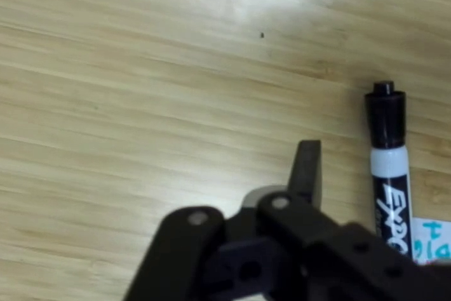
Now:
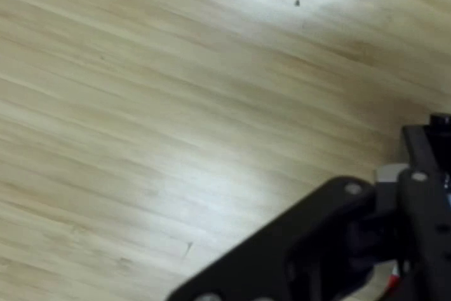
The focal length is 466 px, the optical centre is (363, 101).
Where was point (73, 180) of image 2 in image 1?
[85, 219]
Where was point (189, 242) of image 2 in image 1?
hidden
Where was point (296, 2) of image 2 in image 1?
[260, 34]
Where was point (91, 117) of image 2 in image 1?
[94, 161]
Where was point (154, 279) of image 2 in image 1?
hidden
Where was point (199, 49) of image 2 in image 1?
[180, 88]
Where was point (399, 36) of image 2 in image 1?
[355, 51]
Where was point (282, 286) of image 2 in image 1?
on the gripper
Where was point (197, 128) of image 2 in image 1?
[189, 157]
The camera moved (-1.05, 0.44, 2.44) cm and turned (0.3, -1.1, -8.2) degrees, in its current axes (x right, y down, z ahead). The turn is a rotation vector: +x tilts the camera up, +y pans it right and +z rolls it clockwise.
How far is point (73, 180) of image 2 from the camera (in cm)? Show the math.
Same point in image 1: (85, 219)
Lens distortion: small
With the camera's turn undone = (85, 219) rotated by (-0.3, 1.1, 8.2) degrees = (83, 180)
Parallax in x = 83 - 73 = 10 px
Pixels from centre = 83 - 363 = -280 px
Depth = (focal length * move right - pixels from centre * move ahead) / parallax = (466 * (-1.05) - (-280) * 2.44) / 10 = (-489.3 - (-683.2)) / 10 = 193.9 / 10 = 19.4 cm
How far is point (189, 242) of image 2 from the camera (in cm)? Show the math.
Same point in image 1: hidden, so can't triangulate
Depth by eye: about 19.3 cm
